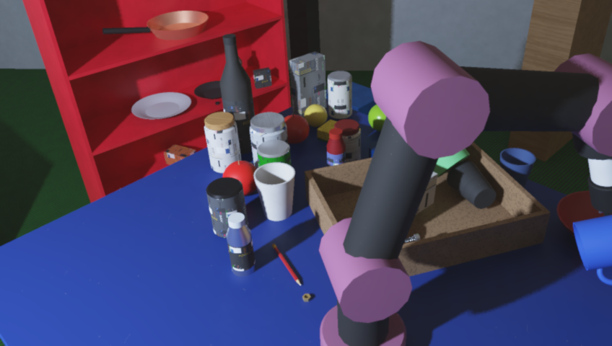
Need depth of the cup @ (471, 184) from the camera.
116 cm
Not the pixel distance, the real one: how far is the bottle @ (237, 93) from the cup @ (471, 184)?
58 cm
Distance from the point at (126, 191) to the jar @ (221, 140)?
26 cm
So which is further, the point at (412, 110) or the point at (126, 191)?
The point at (126, 191)
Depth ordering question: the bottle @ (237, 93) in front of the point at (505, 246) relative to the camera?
No
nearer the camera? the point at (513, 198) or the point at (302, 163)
The point at (513, 198)
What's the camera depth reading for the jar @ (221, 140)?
129 cm
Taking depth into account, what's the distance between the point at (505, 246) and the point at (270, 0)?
160 cm
